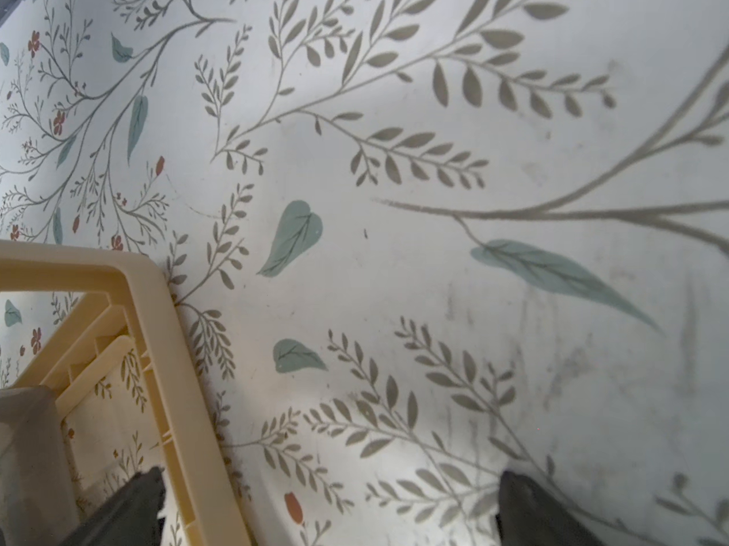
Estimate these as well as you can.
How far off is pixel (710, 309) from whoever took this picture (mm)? 83 millimetres.
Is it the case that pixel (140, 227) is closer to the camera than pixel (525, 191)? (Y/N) N.
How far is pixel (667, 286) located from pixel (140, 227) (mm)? 201 millimetres.
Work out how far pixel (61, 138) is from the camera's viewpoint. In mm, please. 229 millimetres.
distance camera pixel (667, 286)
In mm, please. 87 millimetres.
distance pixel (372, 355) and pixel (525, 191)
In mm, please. 60 millimetres.
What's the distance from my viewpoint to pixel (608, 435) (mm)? 90 millimetres.
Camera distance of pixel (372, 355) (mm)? 119 millimetres.
